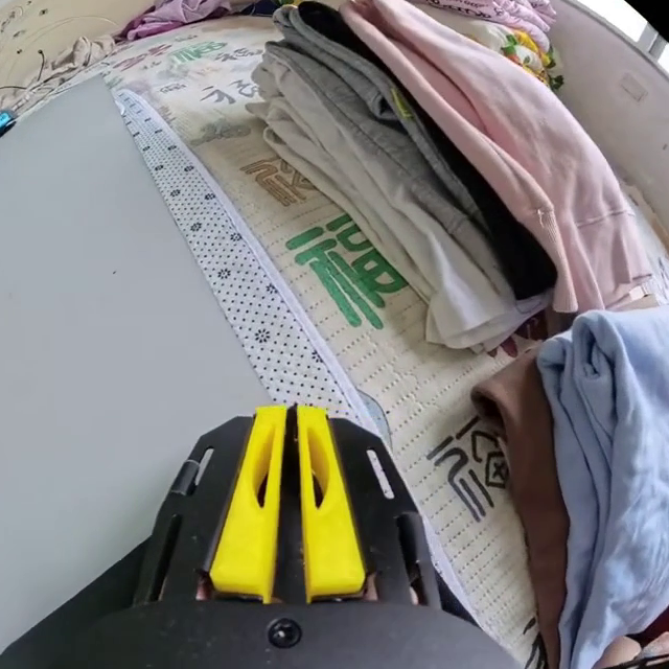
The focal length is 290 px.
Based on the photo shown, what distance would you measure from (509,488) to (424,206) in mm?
240

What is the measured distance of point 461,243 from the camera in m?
0.224

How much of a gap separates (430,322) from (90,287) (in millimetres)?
295

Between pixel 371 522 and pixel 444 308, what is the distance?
0.184 m

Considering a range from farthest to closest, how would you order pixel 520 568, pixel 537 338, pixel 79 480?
pixel 537 338, pixel 520 568, pixel 79 480

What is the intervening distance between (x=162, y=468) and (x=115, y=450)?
0.134 ft

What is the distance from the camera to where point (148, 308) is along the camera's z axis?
0.672 ft

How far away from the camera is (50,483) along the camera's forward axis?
13.3cm

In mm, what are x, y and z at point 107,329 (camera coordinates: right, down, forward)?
(-181, -13, 192)

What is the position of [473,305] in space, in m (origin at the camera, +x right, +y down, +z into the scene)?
(0.104, -0.025, 0.213)

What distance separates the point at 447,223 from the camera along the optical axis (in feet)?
0.739

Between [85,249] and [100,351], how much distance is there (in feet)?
0.415

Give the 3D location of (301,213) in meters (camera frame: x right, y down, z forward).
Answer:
(-0.028, -0.115, 0.270)

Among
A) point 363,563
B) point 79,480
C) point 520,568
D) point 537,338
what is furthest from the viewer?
point 537,338

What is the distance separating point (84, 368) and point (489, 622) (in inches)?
15.76

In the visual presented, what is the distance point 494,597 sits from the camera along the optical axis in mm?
158

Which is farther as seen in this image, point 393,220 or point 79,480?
point 393,220

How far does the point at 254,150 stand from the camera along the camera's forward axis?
1.009 ft

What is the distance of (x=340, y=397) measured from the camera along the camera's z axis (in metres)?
0.201

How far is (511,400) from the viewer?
0.597 ft

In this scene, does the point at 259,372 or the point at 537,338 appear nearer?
the point at 259,372

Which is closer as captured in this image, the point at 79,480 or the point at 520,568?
the point at 79,480

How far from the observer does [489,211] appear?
0.211 meters
